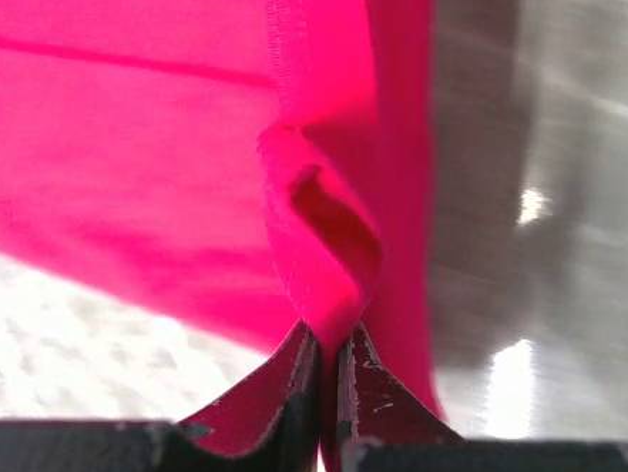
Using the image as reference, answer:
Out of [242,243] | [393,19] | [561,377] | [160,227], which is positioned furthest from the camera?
[160,227]

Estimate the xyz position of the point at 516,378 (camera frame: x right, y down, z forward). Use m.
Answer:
(0.068, 0.048, 0.182)

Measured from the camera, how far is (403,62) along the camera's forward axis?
0.157 meters

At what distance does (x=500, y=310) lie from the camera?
0.596ft

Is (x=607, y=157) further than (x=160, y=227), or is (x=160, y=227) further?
(x=160, y=227)

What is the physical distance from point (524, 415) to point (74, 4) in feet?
0.851

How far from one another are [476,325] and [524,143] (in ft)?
0.205

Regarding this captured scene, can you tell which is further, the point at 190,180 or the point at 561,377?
the point at 190,180

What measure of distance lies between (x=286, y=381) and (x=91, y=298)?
0.749ft

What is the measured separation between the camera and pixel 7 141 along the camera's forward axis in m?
0.308

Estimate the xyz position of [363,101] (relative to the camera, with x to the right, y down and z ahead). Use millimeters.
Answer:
(13, -34, 145)

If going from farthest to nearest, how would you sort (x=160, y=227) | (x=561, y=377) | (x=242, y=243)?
(x=160, y=227)
(x=242, y=243)
(x=561, y=377)

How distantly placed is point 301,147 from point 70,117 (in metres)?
0.170

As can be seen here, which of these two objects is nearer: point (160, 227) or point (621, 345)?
point (621, 345)

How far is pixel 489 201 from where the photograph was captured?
0.179 metres

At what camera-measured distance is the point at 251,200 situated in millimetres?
227

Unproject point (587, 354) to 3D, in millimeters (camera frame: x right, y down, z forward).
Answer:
(87, 37, 168)

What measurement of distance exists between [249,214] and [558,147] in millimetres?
120

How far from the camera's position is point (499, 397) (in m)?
0.186

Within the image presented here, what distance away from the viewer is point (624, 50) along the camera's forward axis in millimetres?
152

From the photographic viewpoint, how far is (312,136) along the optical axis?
0.504 ft

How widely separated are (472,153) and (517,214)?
25 millimetres

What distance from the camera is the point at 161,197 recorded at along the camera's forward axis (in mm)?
253
